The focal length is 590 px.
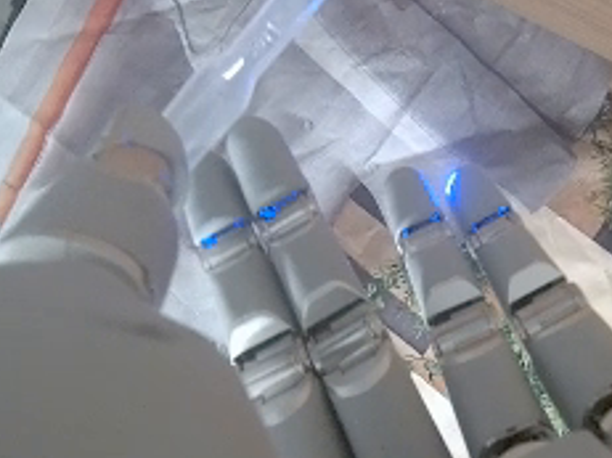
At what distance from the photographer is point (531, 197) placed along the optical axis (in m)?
0.565

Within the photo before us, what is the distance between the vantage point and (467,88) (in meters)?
0.652

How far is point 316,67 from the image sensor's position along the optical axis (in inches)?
28.42

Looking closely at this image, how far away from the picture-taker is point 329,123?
71.2 cm

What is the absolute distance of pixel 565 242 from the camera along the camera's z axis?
0.540m

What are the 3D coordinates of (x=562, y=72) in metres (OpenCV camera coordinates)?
(0.266, -0.146, 0.600)

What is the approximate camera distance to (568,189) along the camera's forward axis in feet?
1.807

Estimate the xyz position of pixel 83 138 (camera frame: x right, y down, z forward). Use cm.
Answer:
(-28.0, -9.9, 87.1)

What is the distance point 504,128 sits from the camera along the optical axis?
2.049ft

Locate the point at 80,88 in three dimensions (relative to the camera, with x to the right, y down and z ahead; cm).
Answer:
(-28.5, -16.1, 88.9)

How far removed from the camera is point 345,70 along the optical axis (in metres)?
0.706

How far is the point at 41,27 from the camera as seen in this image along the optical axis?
93.8cm
